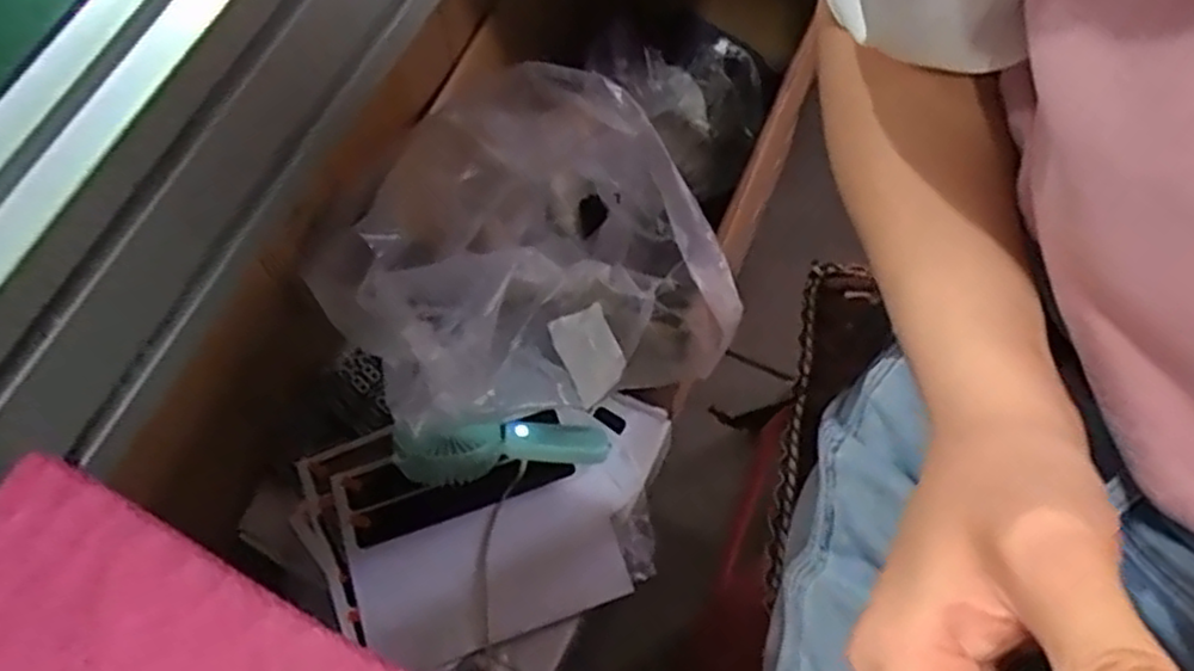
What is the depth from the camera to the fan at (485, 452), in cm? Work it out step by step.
Opposite edges: (394, 457), (611, 447)
Physical span across the line of sight ≈ 20.8 cm
Apparent span = √((611 - 394)² + (457 - 447)²) = 217 px
Focal length ≈ 840 px
Depth = focal length × physical span / apparent span = 840 × 20.8 / 217 = 80.5 cm
